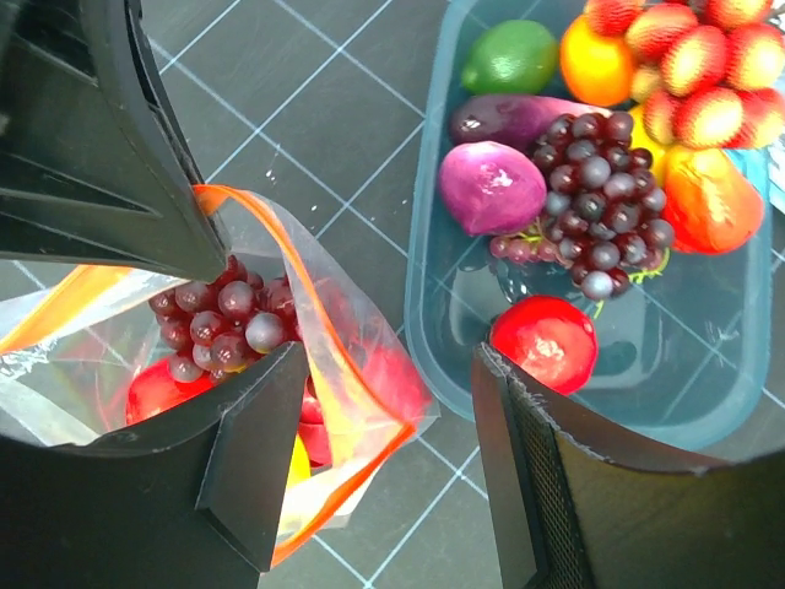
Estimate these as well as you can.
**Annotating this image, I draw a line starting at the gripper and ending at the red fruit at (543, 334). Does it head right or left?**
right

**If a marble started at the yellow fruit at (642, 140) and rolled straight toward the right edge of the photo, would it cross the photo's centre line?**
no

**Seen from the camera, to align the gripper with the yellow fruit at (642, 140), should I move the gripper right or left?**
right

